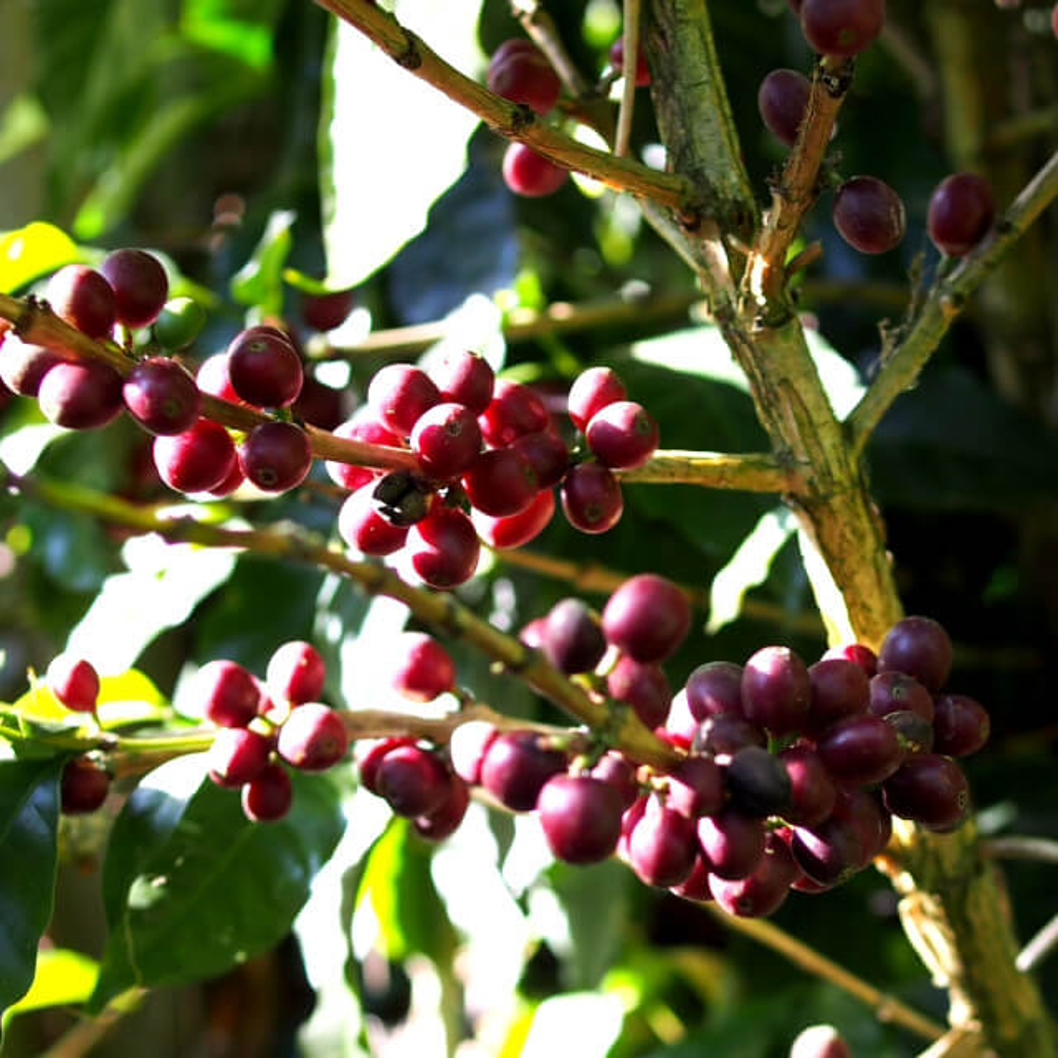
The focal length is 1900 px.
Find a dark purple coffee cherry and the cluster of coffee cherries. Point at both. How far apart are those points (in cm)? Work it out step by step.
Dark purple coffee cherry: at (579, 817), depth ≈ 28.3 cm
Cluster of coffee cherries: at (483, 463), depth ≈ 31.0 cm
Gap across the image ≈ 5.6 cm
Depth gap = 31.0 − 28.3 = 2.7 cm
Straight-line distance = √(gap across the image² + depth gap²) = √(5.6² + 2.7²) = 6.2 cm
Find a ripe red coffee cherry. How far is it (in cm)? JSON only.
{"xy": [647, 617], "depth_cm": 29.3}
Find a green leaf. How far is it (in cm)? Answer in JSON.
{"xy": [207, 875], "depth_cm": 39.2}
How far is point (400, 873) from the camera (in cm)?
50.2
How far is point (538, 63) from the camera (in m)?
0.377
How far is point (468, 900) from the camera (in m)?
0.492
